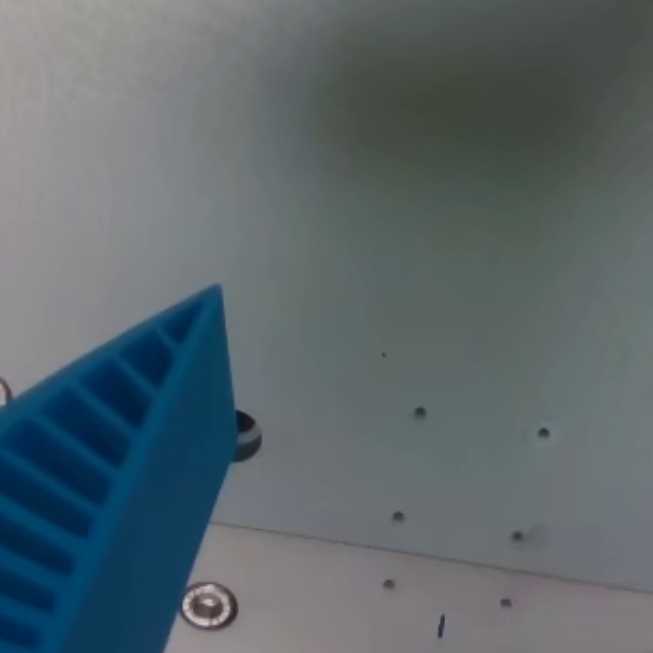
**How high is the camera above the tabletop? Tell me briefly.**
The camera is at 326 millimeters.

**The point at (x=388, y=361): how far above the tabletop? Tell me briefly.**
It's 0 millimeters up.

